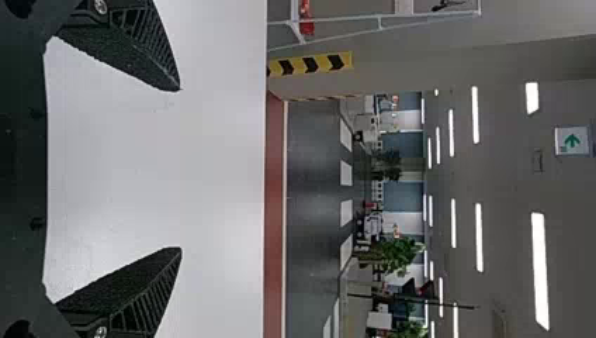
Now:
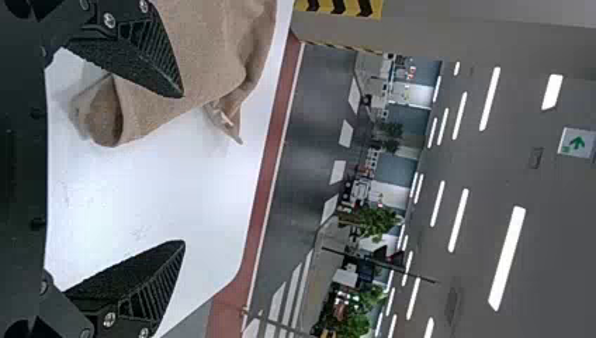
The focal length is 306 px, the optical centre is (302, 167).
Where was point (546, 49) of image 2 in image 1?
[513, 64]
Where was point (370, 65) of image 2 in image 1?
[354, 104]
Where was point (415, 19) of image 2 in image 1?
[384, 62]
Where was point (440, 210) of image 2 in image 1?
[458, 229]
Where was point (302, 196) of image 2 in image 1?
[316, 246]
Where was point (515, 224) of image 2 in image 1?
[537, 231]
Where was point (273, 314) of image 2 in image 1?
out of view
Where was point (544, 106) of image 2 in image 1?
[529, 110]
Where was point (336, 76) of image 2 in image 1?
[324, 122]
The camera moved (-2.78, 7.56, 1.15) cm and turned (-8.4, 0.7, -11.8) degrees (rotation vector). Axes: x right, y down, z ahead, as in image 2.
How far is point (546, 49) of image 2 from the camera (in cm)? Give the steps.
In image 1: (513, 64)
Lens distortion: small
With the camera's turn undone = (513, 64) rotated by (8.4, -0.7, 11.8) degrees = (540, 61)
Disparity in y = 61 − 49 = 12 px
Pixels from centre = 61 − 167 = -106 px
Depth = (focal length × move down − pixels from centre × move ahead) / disparity = (306 × 7.56 − (-106) × 1.15) / 12 = (2313.36 − (-121.9)) / 12 = 2435.26 / 12 = 202.9 cm
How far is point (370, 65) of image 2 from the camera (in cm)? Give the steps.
In image 1: (354, 104)
Lens distortion: small
With the camera's turn undone = (354, 104) rotated by (8.4, -0.7, 11.8) degrees = (369, 68)
Disparity in y = 68 − 65 = 3 px, too small to triangulate
Depth ≈ 698.9 cm
